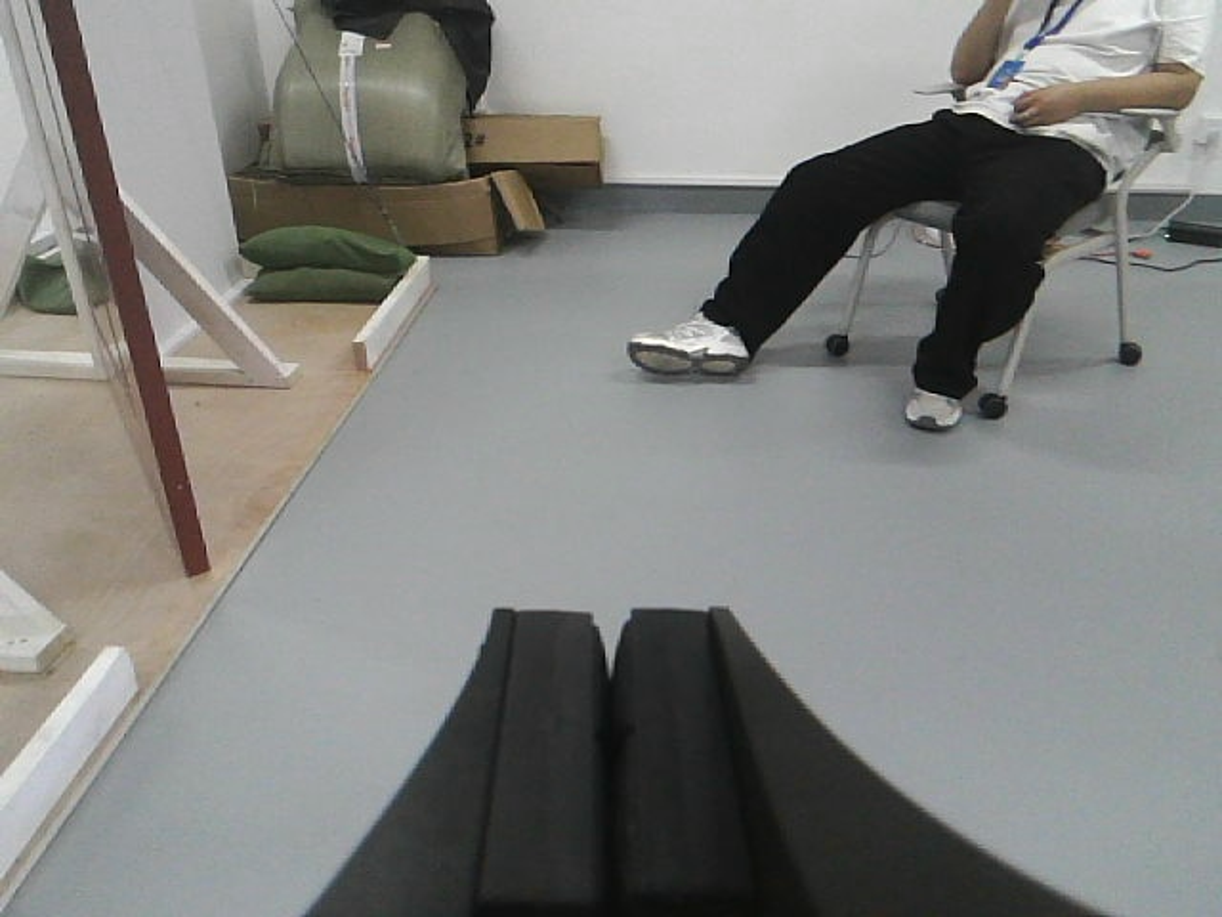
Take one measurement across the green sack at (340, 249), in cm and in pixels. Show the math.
Real size ≈ 47.2 cm
Edges: (241, 244), (413, 253)
Size in the image = sqrt((413 - 241)^2 + (253 - 244)^2) = 172 px
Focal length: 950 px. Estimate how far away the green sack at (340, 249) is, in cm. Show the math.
Depth = focal length * real size / size in the image = 950 * 47.2 / 172 = 260.7 cm
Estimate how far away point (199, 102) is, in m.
2.526
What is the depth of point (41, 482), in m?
1.857
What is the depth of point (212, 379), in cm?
223.9
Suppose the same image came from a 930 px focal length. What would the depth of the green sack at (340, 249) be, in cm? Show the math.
Depth = focal length * real size / size in the image = 930 * 47.2 / 172 = 255.2 cm
